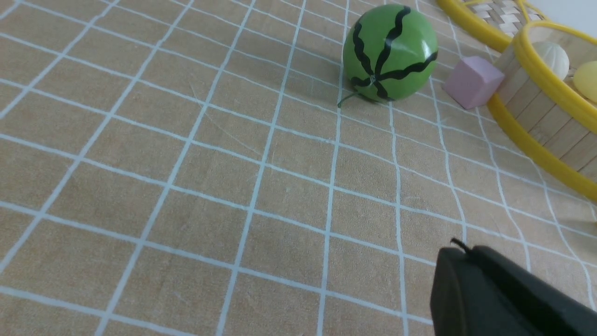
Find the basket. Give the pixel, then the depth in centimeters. column 537, row 69, 39 centimeters
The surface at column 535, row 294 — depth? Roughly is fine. 9 centimeters
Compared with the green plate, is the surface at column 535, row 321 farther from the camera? not in the image
